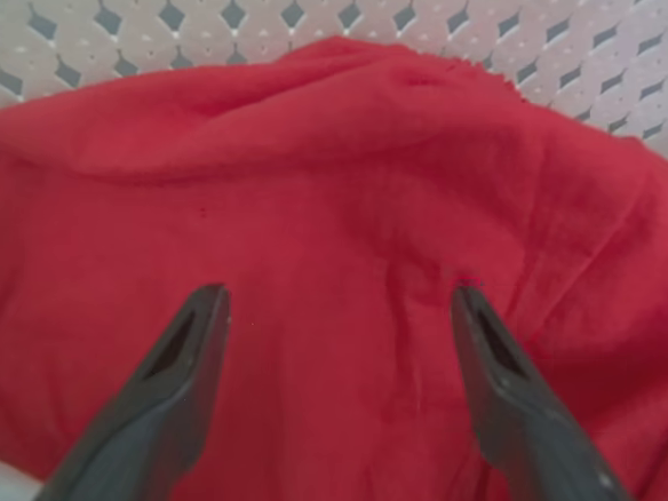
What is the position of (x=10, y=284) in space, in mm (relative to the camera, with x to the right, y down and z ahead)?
(-76, 8, 130)

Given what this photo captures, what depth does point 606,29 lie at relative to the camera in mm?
141

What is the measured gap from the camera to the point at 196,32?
5.21 inches

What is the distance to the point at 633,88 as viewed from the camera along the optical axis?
15.8 cm

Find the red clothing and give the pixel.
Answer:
(344, 166)

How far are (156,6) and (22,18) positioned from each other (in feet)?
0.09

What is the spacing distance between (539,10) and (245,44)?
71 mm

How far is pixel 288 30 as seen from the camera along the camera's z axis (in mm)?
136

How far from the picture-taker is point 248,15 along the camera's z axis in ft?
0.43

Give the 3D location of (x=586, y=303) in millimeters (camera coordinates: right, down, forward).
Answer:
(58, 12, 126)

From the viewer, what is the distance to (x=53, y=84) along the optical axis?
136mm

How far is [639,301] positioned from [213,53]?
115 millimetres

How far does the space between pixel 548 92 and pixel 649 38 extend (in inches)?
1.12

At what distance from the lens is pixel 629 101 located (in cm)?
16.2

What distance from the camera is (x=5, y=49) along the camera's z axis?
0.399 ft
